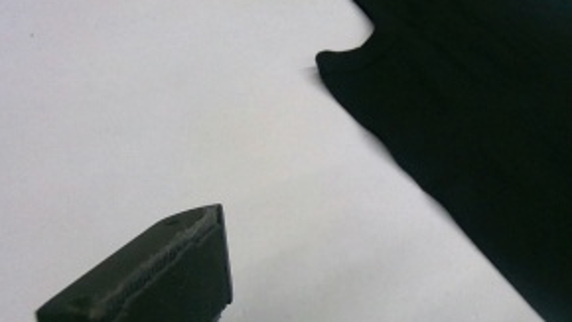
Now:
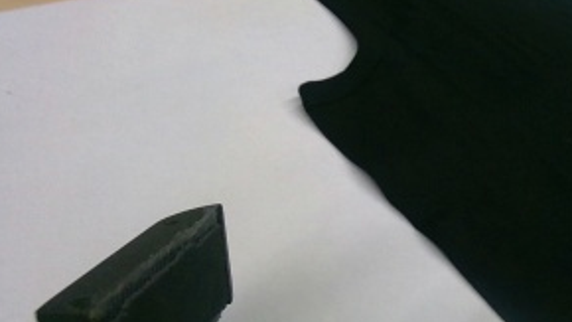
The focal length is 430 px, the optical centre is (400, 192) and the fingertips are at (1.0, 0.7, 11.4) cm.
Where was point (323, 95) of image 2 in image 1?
[339, 65]
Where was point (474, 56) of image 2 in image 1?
[486, 47]
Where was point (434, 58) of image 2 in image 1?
[448, 45]
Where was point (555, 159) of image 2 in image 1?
[560, 142]
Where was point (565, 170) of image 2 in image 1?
[569, 153]
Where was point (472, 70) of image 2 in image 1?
[484, 59]
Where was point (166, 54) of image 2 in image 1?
[188, 17]
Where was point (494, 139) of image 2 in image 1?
[502, 120]
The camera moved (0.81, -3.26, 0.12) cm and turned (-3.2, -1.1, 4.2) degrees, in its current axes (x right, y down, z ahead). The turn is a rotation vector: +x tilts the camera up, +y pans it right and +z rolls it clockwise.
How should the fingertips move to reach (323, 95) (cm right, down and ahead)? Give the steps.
Match in image 1: (339, 65)
Lens distortion: small
Without the rotation = (339, 65) rotated by (3.2, 1.1, -4.2) degrees = (336, 43)
Shift in y = 43 - 95 = -52 px
Pixels from centre = 43 - 192 = -149 px
Depth = (focal length * move down - pixels from centre * move ahead) / shift = (430 * (-3.26) - (-149) * 0.12) / (-52) = (-1401.8 - (-17.88)) / (-52) = -1383.92 / (-52) = 26.6 cm
Right of the camera = (x - centre x) * depth / focal length = (323 - 400) * 26.6 / 430 = -4.8 cm
Down from the camera = (y - centre y) * depth / focal length = (95 - 192) * 26.6 / 430 = -6.0 cm
From the fingertips = (right, down, depth) - fingertips = (-4.8, -6.0, 26.6) - (1.0, 0.7, 11.4) = (-5.8, -6.7, 15.2) cm
Between the fingers? no
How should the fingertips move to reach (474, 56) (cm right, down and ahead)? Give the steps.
Match in image 1: (486, 47)
Lens distortion: small
Without the rotation = (486, 47) rotated by (3.2, 1.1, -4.2) degrees = (485, 13)
Shift in y = 13 - 56 = -43 px
Pixels from centre = 13 - 192 = -179 px
Depth = (focal length * move down - pixels from centre * move ahead) / shift = (430 * (-3.26) - (-179) * 0.12) / (-43) = (-1401.8 - (-21.48)) / (-43) = -1380.32 / (-43) = 32.1 cm
Right of the camera = (x - centre x) * depth / focal length = (474 - 400) * 32.1 / 430 = 5.5 cm
Down from the camera = (y - centre y) * depth / focal length = (56 - 192) * 32.1 / 430 = -10.2 cm
From the fingertips = (right, down, depth) - fingertips = (5.5, -10.2, 32.1) - (1.0, 0.7, 11.4) = (4.5, -10.9, 20.7) cm
Between the fingers? no
